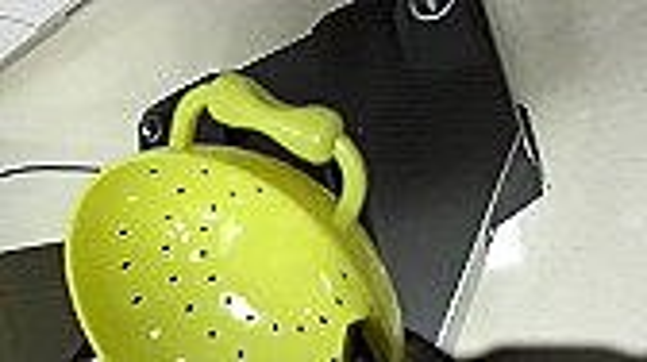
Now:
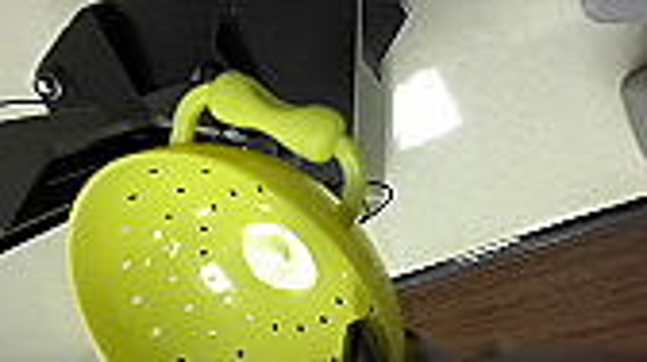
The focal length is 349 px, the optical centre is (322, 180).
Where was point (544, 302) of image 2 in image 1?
out of view
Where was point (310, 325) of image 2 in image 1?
moved
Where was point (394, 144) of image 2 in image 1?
[468, 300]
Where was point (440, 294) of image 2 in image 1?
out of view
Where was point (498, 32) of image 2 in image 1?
[631, 227]
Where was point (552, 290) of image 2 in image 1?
out of view
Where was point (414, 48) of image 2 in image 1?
[522, 208]
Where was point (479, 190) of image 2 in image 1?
out of view
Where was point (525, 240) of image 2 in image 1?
out of view
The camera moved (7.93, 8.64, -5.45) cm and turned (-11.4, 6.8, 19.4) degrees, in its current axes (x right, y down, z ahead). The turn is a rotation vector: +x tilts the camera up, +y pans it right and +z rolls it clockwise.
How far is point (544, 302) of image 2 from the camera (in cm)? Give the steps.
Match in image 1: out of view, so can't triangulate
Depth by eye ≈ 81.2 cm
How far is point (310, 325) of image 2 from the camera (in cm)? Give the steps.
Match in image 1: it moved, so can't triangulate
Depth by eye ≈ 15.4 cm
